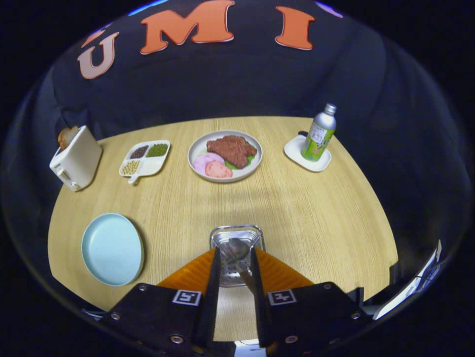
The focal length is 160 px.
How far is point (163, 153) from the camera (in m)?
0.458
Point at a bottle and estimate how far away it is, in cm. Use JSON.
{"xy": [323, 124], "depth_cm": 33.0}
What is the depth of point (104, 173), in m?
0.449
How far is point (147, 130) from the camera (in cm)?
59.5
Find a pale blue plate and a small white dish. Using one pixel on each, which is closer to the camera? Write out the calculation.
Pale blue plate: pixel (112, 249), depth ~ 27.4 cm
Small white dish: pixel (198, 148), depth ~ 46.3 cm
Comparison: 27.4 < 46.3
Answer: pale blue plate
